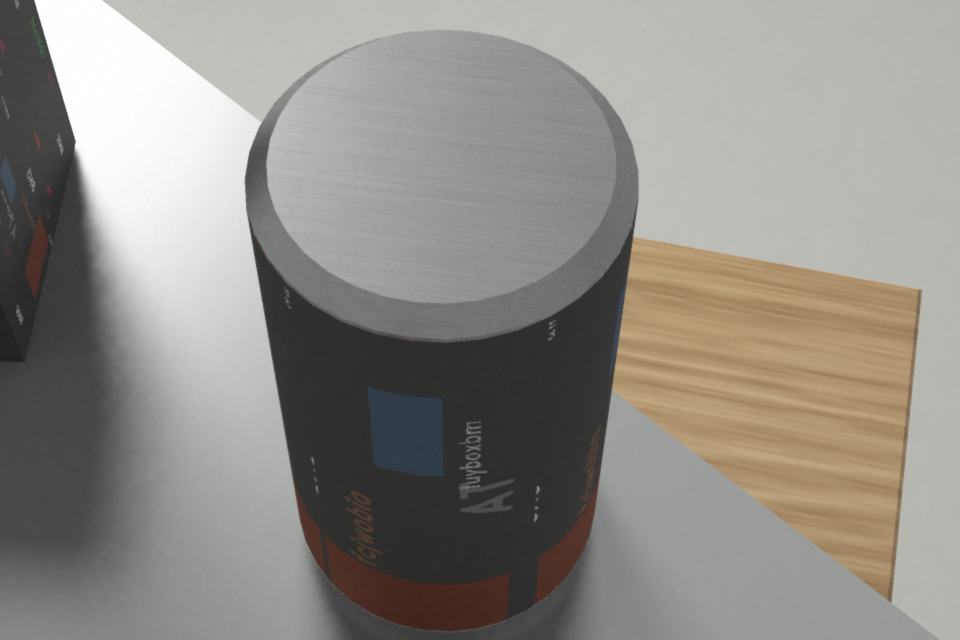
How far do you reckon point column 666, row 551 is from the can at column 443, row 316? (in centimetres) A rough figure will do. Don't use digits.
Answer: Thirteen centimetres
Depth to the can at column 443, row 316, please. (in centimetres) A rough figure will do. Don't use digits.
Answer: Twenty-seven centimetres
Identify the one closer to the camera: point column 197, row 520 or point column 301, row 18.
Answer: Point column 197, row 520
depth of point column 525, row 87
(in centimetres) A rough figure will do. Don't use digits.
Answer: Twenty-nine centimetres
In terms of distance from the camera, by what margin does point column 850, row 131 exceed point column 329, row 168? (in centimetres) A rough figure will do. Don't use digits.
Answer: One hundred sixty-seven centimetres
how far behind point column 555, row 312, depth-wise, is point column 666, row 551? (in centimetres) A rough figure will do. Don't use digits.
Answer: Eleven centimetres
